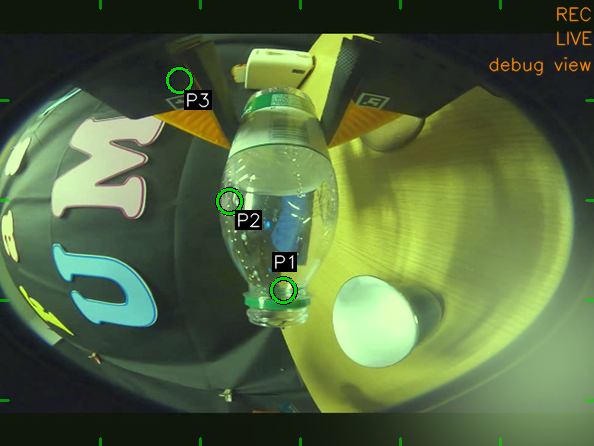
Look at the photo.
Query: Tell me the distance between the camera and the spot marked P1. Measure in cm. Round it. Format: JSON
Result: {"result_cm": 10}
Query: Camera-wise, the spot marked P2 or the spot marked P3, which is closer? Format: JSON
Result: {"result": "spot marked P3"}
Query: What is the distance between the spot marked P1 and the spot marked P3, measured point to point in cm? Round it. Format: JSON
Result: {"result_cm": 12}
